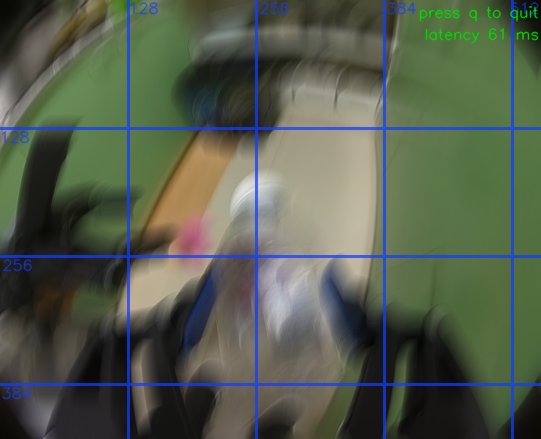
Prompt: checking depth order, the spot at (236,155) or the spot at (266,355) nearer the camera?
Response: The spot at (266,355).

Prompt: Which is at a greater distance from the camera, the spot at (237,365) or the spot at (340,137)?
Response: The spot at (340,137).

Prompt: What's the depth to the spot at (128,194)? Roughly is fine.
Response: 68 cm.

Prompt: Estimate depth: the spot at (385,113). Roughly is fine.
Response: 73 cm.

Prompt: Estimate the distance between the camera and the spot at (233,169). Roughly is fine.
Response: 91 cm.

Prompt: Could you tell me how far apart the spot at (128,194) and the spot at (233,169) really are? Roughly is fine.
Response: 48 cm.

